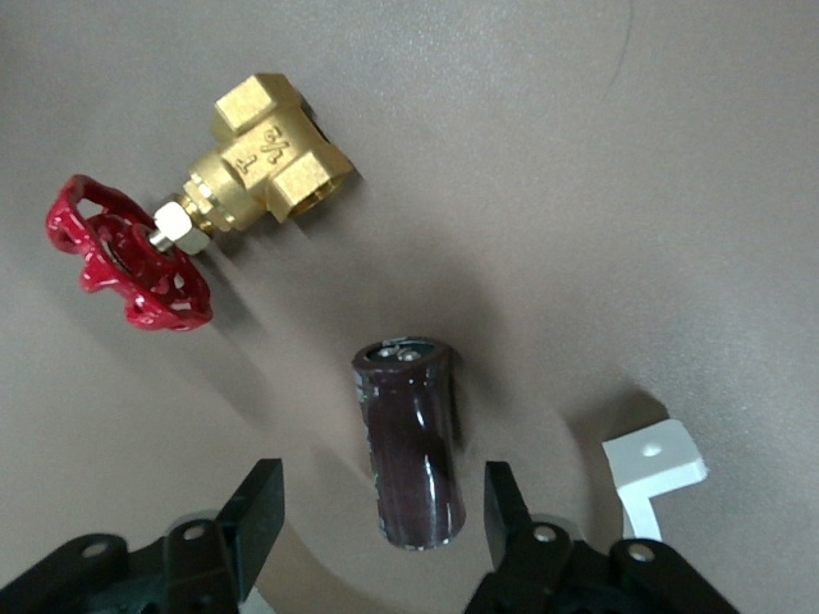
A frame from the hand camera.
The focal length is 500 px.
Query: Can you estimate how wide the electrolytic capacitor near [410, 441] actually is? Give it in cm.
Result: 2.6 cm wide.
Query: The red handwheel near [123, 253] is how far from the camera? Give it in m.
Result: It's 0.135 m away.
